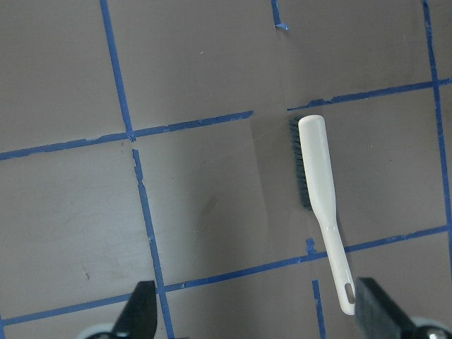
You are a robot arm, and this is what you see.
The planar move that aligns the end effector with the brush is 10 cm right and 8 cm up.
